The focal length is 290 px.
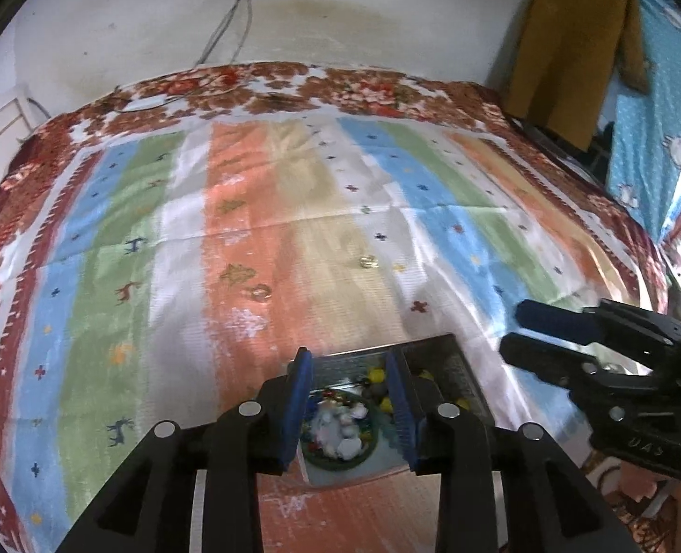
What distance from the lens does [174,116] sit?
1.981 feet

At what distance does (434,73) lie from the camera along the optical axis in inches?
38.81

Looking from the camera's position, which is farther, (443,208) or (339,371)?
(443,208)

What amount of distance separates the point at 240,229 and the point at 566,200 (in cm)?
87.3

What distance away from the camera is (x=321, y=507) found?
0.560 ft

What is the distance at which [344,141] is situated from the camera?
1.894ft

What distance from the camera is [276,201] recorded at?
0.409 m

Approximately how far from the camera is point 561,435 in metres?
0.217

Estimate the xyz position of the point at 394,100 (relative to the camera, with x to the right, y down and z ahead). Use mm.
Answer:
(180, -603, 841)

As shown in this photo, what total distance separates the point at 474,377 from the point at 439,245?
9.51 inches

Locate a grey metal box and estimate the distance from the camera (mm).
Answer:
(452, 357), 221 mm

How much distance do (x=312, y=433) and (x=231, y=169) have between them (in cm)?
43.4

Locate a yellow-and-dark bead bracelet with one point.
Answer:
(377, 385)

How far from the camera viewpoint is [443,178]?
1.805ft

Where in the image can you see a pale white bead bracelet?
(340,427)

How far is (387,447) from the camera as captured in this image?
0.212 m

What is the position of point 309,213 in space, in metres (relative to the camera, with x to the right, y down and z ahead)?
(-0.044, -0.090, 0.401)

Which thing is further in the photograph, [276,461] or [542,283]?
[542,283]

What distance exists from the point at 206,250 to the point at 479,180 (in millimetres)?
589

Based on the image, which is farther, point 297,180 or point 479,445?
point 297,180

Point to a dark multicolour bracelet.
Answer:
(344, 462)
